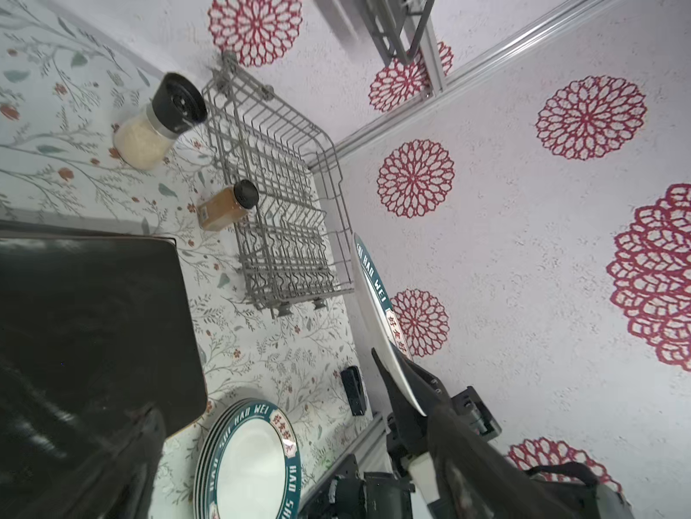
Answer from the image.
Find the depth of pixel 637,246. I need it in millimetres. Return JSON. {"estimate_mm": 687}
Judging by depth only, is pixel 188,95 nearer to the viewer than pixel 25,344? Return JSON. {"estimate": false}
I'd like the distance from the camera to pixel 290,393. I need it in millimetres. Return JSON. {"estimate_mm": 542}
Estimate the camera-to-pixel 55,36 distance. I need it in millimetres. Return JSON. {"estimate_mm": 325}
